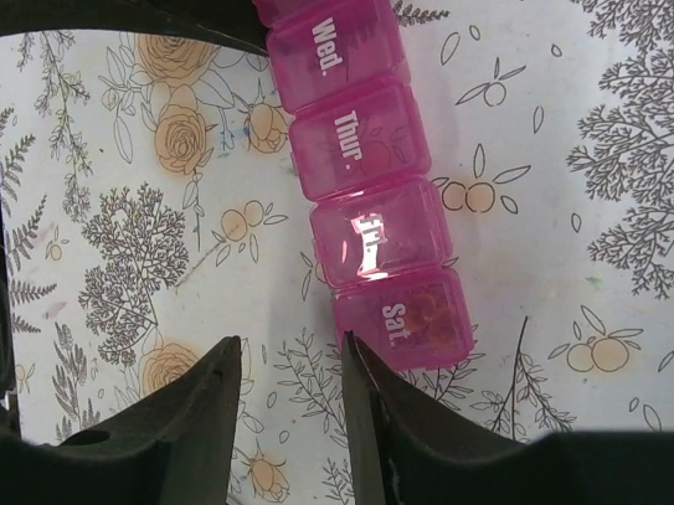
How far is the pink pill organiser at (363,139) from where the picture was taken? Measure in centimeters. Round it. The pink pill organiser at (363,139) lies at roughly 14 cm from the camera.
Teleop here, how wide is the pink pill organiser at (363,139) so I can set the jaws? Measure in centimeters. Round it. The width of the pink pill organiser at (363,139) is 4 cm.
